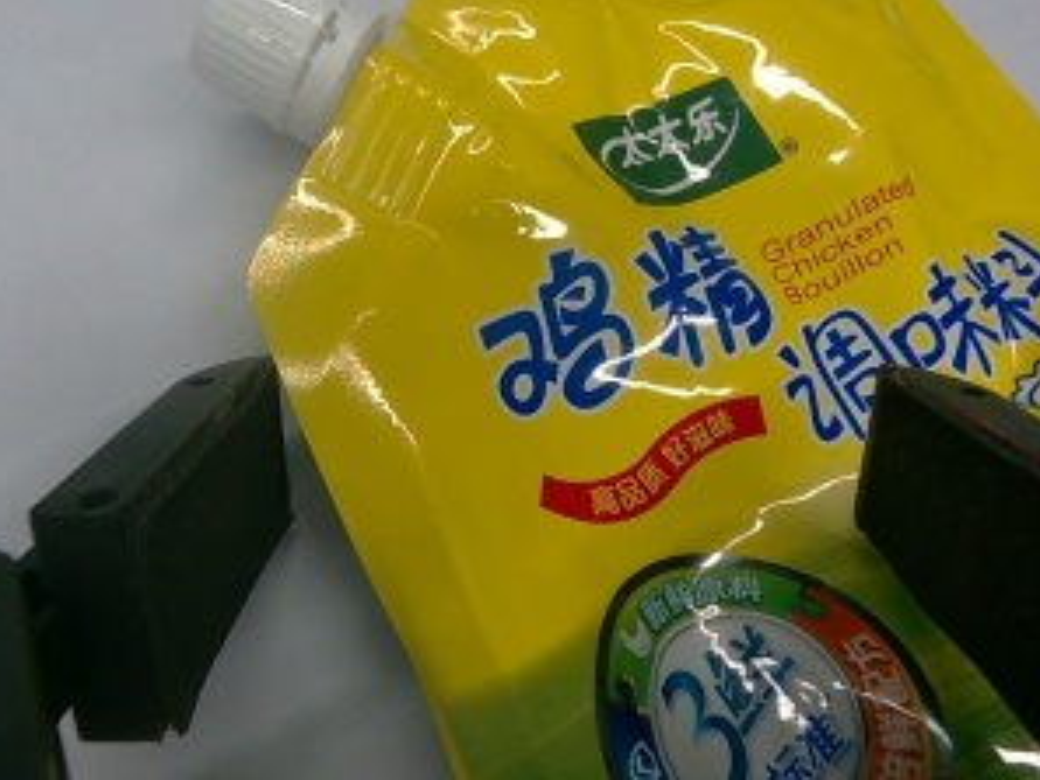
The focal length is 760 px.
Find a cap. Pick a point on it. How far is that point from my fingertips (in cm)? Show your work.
Where the fingertips would meet: at (566, 404), depth ≈ 11.2 cm
Cap: at (281, 40), depth ≈ 10.3 cm
Ahead = object depth - fingertip depth = 10.3 - 11.2 = -0.9 cm
Right of the fingertips ≈ -4.0 cm
Down from the fingertips ≈ -5.0 cm
Distance = √(ahead² + right² + down²) = √((-0.9)² + (-4.0)² + (-5.0)²) = 6.5 cm
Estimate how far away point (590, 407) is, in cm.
10.4
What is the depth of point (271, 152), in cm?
12.1
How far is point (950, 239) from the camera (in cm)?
12.5
